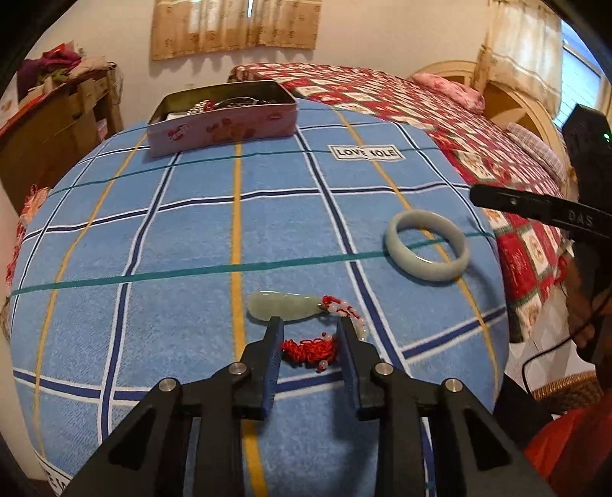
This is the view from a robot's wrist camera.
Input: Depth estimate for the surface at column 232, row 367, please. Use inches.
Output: 3.0 in
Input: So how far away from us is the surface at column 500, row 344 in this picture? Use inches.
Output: 4.9 in
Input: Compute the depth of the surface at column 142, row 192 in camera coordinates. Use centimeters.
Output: 18.5 cm
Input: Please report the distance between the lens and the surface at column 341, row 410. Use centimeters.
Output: 9.6 cm
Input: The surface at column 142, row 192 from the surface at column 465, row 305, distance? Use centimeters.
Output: 30.1 cm
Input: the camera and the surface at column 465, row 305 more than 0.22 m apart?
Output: No
